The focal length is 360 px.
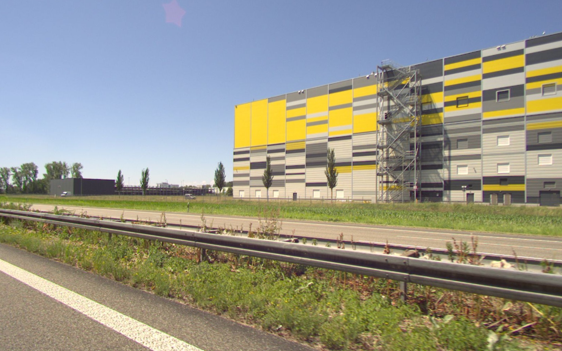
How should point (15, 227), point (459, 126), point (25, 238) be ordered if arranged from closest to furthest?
point (25, 238)
point (15, 227)
point (459, 126)

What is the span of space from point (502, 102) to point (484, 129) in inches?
202

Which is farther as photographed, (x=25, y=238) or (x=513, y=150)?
(x=513, y=150)

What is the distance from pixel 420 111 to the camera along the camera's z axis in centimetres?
7589

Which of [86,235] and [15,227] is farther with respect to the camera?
[15,227]

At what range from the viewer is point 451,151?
72.5 metres

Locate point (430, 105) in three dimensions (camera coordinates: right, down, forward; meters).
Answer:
(29.73, -13.58, 75.26)

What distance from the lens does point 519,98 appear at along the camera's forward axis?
66619mm

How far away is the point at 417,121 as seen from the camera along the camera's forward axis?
76.8 m

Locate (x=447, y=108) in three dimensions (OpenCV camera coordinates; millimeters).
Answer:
(32171, -12574, 73440)

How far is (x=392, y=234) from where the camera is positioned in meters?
16.7

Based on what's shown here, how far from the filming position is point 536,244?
13.6 meters

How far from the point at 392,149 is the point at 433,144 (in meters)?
8.18

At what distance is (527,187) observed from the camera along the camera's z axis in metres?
65.1

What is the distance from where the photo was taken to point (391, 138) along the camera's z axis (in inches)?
3134

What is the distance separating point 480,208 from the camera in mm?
51176

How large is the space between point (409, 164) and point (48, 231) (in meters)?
70.0

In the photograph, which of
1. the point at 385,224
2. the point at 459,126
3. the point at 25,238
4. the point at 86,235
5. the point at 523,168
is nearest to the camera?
the point at 25,238

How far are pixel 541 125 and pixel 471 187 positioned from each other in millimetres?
14342

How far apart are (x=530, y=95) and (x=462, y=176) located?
16668mm

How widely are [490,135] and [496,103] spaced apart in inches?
219

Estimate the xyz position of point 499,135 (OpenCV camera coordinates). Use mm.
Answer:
(38734, -6782, 68038)

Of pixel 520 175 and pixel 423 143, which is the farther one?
pixel 423 143
